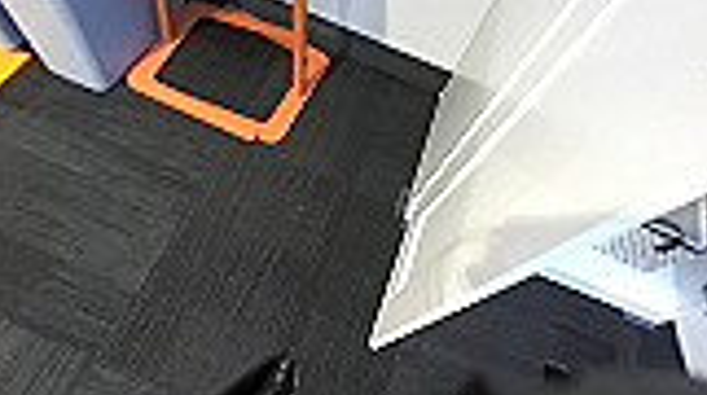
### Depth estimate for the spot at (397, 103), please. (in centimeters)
approx. 133.8 cm

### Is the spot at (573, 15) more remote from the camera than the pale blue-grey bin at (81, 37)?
no

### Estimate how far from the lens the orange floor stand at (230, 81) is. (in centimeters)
approx. 120.3 cm

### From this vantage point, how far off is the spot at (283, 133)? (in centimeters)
approx. 116.0 cm

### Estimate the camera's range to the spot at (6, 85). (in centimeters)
approx. 104.4 cm

